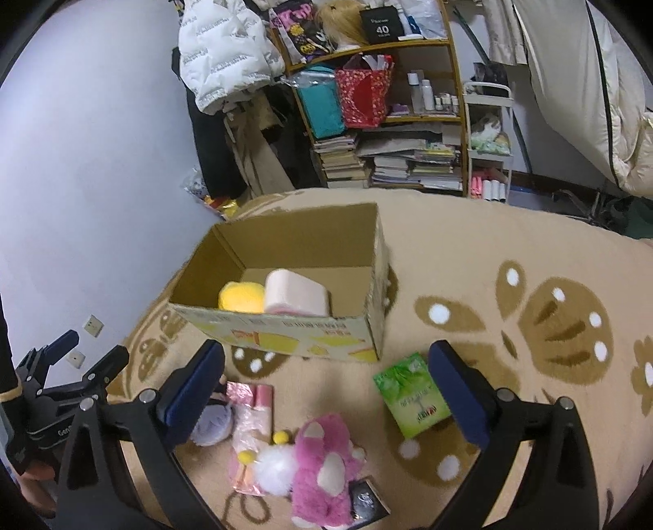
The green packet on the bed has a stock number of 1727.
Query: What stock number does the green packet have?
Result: 1727
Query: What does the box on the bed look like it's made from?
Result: Cardboard
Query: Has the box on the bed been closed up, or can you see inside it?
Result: It is open at the top, so you can see inside it.
Query: i need the depth for the spot at [386, 81]
Report lengths in metres.
Result: 0.71
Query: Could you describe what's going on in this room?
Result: A bed with a tan patterned cover holds a box and a scatter of small items, including a pink plush toy and a green packet. Behind it are crowded shelves with papers, bottles and bags, and clothes hang nearby. Dark gripper jaws reach in from both sides at the bottom of the view.
